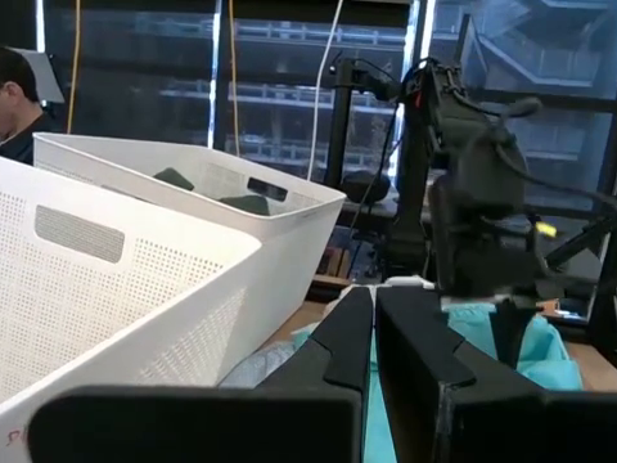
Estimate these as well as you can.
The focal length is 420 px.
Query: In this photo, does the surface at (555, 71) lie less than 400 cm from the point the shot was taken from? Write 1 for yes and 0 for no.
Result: 1
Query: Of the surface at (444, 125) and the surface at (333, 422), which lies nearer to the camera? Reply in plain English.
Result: The surface at (333, 422) is closer.
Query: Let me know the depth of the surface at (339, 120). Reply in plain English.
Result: Maybe 113.7 cm.
